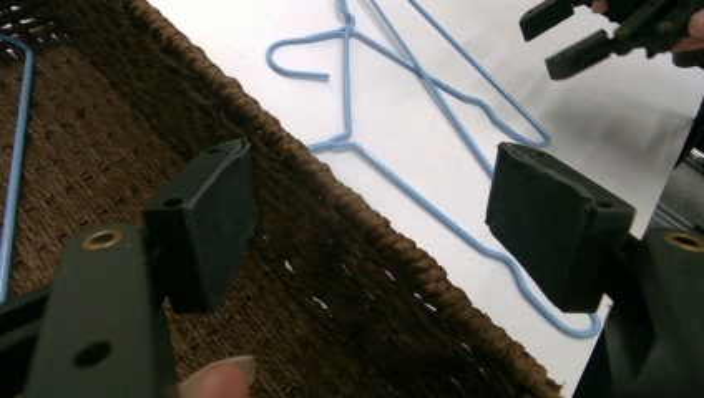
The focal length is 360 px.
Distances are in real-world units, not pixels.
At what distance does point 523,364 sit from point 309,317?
0.133 m

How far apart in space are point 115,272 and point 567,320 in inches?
10.54

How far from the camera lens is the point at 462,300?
10.6 cm

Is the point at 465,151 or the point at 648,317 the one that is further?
the point at 465,151

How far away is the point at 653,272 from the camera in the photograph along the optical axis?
6.4 cm

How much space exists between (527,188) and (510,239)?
1.7cm

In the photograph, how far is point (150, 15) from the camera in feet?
0.482

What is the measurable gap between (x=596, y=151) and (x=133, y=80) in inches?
15.30

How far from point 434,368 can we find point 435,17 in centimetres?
38.6

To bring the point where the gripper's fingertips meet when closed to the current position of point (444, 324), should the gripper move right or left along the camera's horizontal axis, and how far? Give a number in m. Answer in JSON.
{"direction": "right", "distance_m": 0.024}

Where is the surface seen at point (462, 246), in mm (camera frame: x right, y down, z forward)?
(79, 34, 257)

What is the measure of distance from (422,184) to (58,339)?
0.250m

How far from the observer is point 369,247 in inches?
4.77

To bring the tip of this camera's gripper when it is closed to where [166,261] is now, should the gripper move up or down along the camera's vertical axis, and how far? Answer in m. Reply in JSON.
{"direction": "down", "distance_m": 0.018}

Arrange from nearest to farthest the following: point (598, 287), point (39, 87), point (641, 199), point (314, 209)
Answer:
point (598, 287) < point (314, 209) < point (39, 87) < point (641, 199)

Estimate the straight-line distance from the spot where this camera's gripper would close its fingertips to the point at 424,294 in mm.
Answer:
38

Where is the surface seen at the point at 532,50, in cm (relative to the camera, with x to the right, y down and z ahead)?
(20.5, -17.0, 40.8)

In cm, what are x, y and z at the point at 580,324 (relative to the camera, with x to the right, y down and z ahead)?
(15.5, 8.5, 24.3)

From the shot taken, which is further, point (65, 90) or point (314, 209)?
point (65, 90)

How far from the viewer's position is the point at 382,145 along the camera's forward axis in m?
0.292

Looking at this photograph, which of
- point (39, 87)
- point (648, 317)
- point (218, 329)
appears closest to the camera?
point (648, 317)

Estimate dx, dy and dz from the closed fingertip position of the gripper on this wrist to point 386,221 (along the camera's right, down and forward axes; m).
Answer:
(0.006, 0.012, 0.007)

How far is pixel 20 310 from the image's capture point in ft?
0.211

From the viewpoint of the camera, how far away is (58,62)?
0.875ft

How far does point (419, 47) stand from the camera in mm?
371

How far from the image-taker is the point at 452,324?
0.107m

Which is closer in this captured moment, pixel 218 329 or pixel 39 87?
pixel 218 329
